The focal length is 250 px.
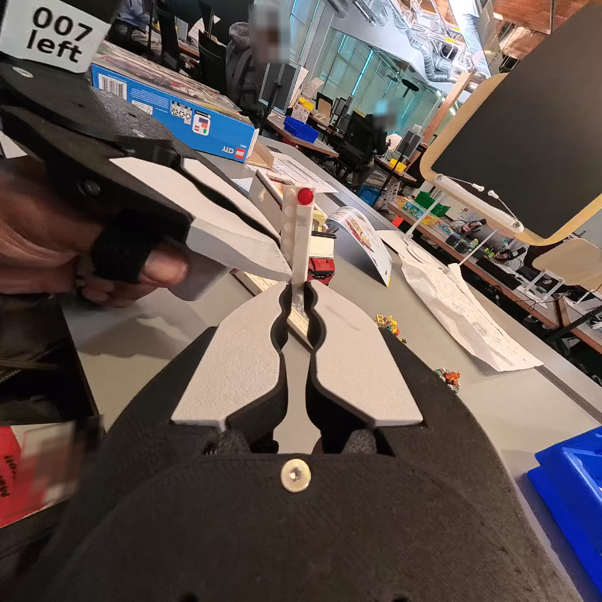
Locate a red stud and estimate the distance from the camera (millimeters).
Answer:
(305,195), 118 millimeters

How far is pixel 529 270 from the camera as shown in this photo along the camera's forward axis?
1.914 m

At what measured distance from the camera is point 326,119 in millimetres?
4770

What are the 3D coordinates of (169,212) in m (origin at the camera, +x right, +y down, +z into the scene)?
(-0.056, -0.037, 0.107)

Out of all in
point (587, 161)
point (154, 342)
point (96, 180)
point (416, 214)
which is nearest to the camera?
point (96, 180)

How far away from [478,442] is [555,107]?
75.2 cm

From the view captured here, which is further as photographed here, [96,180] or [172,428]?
[96,180]

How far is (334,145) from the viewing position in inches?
180.60

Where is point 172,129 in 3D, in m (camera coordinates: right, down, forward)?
(-0.229, -0.305, 0.450)

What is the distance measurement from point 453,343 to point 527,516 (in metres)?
0.212

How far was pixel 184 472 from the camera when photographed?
50mm

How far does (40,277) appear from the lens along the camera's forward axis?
149 mm

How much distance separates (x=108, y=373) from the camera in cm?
16.3

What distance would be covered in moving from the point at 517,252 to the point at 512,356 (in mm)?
1949

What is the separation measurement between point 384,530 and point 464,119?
2.518ft

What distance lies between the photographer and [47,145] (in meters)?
0.093

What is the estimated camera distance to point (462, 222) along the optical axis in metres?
2.261

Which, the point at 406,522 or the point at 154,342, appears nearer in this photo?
the point at 406,522
